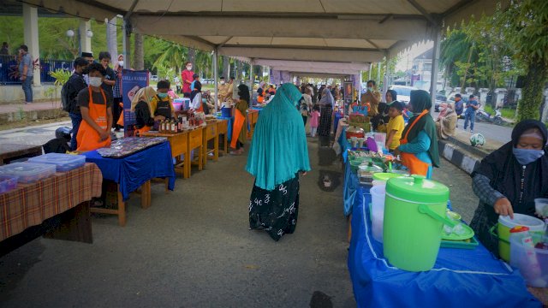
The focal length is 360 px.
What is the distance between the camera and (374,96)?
9.33 meters

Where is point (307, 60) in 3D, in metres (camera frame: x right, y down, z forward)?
(1.12, -3.11, 11.93)

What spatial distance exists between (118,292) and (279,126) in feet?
7.25

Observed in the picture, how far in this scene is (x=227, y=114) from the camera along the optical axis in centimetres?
930

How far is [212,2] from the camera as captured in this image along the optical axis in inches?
235

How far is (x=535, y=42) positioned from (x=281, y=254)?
18.0ft

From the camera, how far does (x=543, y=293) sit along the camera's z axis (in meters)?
1.63

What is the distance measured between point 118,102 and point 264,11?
3895 mm

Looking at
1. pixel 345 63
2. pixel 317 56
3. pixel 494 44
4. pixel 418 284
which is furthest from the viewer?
pixel 494 44

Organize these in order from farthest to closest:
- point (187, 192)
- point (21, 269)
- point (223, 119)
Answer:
1. point (223, 119)
2. point (187, 192)
3. point (21, 269)

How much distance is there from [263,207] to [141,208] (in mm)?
1883

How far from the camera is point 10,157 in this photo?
4086mm

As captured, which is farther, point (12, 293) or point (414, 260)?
point (12, 293)

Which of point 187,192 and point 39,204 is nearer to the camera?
point 39,204

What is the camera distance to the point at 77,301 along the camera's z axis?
2.87 meters

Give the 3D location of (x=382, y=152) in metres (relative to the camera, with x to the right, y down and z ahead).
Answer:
(1.44, -0.02, 4.79)

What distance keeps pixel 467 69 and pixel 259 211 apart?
35041mm

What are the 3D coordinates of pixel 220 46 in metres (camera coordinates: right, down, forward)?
(-1.50, -3.01, 10.06)

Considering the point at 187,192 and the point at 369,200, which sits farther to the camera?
the point at 187,192

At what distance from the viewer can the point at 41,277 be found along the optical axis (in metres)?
3.19

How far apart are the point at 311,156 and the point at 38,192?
7.00m

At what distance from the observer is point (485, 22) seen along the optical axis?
18.7ft

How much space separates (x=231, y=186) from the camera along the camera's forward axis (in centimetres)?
631
